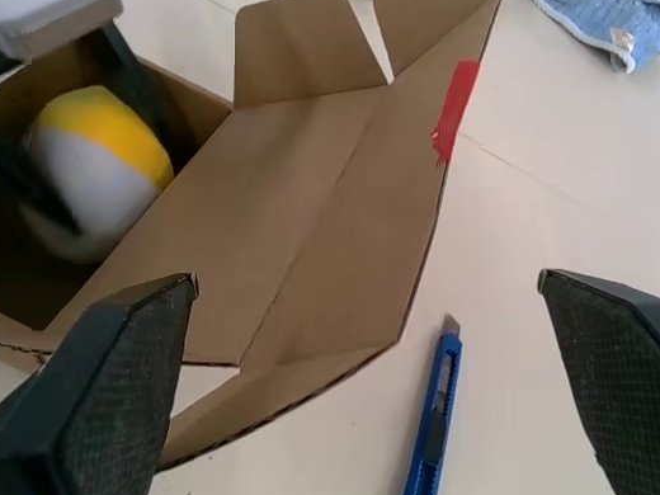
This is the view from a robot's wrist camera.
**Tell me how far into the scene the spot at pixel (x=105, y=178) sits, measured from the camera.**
8.1 in.

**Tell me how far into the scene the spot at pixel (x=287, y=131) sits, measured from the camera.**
8.8 in.

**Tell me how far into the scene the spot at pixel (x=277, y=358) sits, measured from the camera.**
4.6 in.

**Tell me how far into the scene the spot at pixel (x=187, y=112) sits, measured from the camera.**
10.6 in.

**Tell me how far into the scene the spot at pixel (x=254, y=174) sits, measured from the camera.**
8.1 in.

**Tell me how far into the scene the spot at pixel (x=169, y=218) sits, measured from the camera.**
8.0 in.

